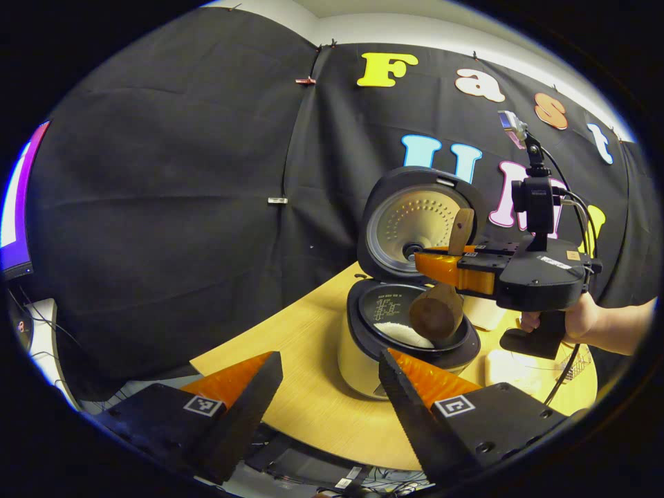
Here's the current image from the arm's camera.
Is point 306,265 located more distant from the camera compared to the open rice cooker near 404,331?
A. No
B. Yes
B
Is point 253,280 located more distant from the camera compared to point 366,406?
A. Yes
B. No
A
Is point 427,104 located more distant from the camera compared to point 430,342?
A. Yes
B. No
A
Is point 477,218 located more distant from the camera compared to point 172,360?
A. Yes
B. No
B
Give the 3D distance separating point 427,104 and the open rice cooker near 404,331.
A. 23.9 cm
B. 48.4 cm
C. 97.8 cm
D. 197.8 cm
C
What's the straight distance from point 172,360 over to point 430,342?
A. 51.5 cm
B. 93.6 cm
B
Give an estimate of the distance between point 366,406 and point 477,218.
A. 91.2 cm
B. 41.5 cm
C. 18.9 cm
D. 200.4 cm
B
